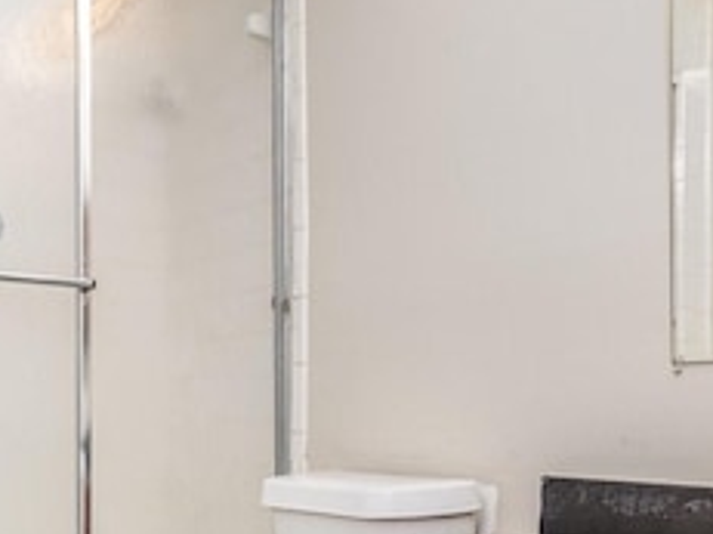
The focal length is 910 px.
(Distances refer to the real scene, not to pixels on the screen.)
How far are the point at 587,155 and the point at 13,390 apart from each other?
141 cm

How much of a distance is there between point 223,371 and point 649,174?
1310 mm

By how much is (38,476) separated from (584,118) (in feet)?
4.84

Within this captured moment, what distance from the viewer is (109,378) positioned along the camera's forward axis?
228 cm

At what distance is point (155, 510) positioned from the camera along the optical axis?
7.71ft

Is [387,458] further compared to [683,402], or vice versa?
[387,458]

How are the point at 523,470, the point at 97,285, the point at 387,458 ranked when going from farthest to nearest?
the point at 97,285 > the point at 387,458 > the point at 523,470

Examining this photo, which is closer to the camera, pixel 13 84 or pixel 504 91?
pixel 504 91

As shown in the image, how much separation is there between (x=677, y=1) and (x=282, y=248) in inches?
46.3

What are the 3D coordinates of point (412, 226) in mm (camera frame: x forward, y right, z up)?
(1930, 117, 71)

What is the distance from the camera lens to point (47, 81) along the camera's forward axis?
2.29 meters

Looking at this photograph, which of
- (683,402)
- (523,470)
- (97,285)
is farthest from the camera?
(97,285)

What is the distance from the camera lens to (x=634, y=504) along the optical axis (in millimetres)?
1307

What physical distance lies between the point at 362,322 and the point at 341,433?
0.27 m

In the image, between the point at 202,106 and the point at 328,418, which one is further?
the point at 202,106

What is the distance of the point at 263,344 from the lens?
2.34 meters

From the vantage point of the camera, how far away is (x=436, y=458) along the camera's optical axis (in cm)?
178

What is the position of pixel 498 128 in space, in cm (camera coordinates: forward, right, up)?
(173, 26, 24)

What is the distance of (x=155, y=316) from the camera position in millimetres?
2441

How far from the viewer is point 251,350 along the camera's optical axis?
235cm

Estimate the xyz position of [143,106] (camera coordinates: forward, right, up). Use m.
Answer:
(2.48, -0.54, 0.39)

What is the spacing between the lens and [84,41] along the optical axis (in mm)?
2315

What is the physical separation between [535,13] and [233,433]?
127 centimetres
